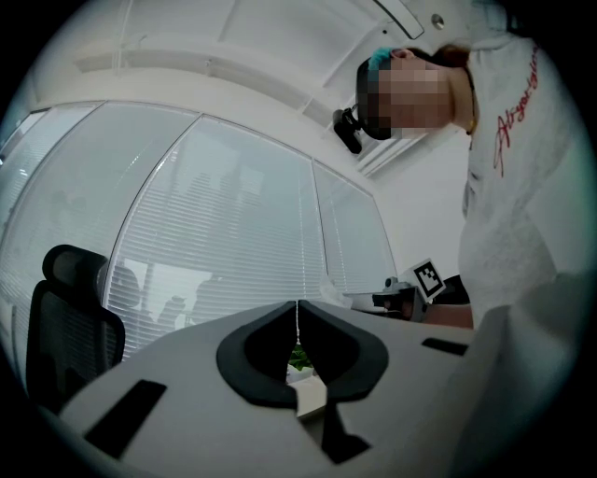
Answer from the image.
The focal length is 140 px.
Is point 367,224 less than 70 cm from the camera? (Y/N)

N

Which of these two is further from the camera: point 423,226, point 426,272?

point 423,226

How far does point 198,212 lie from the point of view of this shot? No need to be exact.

59 cm

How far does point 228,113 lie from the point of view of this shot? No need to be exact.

102 cm

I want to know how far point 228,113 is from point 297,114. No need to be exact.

116 cm

